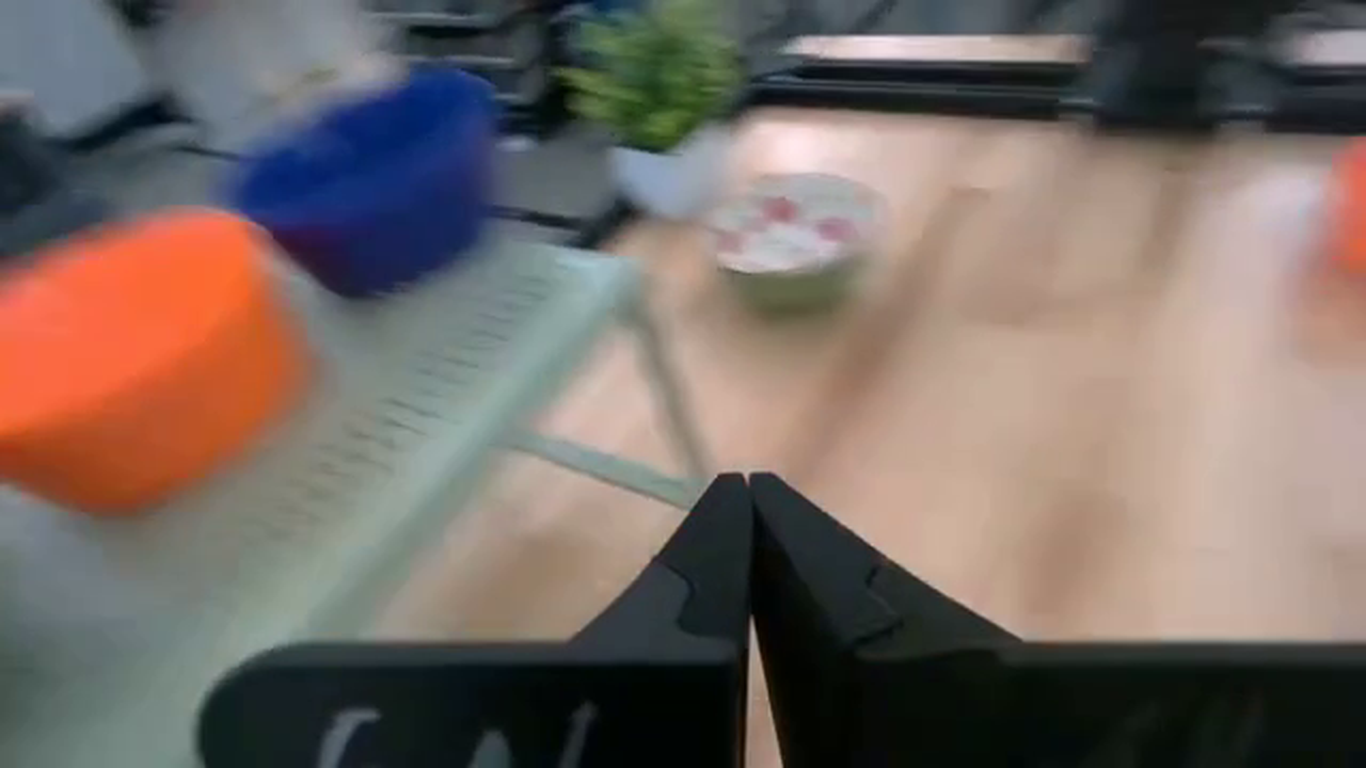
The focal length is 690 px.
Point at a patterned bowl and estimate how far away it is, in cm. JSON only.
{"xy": [795, 227], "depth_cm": 50.3}
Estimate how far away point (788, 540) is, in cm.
8.0
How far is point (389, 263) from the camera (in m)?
0.265
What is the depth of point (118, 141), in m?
3.680
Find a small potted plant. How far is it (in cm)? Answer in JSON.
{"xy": [656, 77], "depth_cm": 50.1}
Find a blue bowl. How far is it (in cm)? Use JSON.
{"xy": [368, 188], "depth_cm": 24.0}
